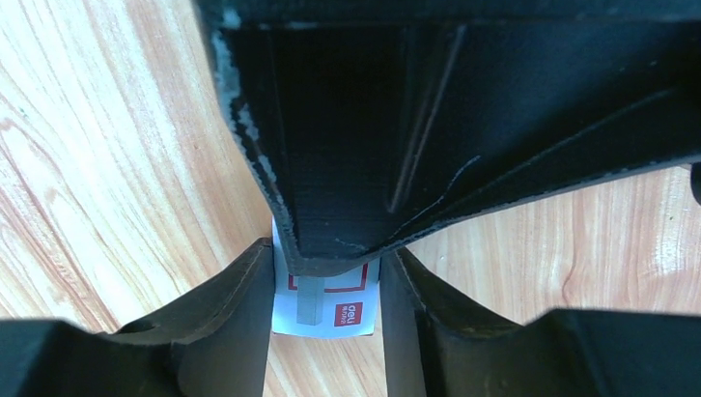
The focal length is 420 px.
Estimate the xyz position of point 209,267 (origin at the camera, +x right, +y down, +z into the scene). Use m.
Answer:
(-0.052, 0.025, 0.150)

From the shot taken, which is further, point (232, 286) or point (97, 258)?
point (97, 258)

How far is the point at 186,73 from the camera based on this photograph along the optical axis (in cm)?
12.0

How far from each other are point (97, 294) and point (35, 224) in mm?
33

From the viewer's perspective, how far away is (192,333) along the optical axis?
66mm

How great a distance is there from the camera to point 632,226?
175 millimetres

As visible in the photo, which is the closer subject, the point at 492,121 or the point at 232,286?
the point at 492,121

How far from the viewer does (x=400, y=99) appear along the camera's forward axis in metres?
0.054

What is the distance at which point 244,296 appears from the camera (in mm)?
92

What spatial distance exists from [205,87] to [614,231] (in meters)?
0.166

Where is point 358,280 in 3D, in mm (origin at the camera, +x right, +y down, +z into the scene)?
(3, 28, 144)

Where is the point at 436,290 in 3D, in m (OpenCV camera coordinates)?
(0.019, 0.021, 0.094)

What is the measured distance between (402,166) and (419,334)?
0.098 ft

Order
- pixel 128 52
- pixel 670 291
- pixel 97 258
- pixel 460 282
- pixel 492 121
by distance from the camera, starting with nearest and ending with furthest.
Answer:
pixel 492 121, pixel 128 52, pixel 97 258, pixel 460 282, pixel 670 291

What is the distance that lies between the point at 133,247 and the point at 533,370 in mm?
138

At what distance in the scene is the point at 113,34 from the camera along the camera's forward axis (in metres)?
0.111

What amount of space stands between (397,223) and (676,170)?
0.463 feet

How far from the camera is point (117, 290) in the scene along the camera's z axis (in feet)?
0.485

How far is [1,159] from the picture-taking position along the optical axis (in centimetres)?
12.1

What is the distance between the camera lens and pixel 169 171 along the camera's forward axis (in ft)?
0.432

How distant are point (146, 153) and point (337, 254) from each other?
7.5 centimetres

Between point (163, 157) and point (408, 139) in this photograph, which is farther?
point (163, 157)

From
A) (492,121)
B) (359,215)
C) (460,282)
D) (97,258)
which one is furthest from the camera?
(460,282)
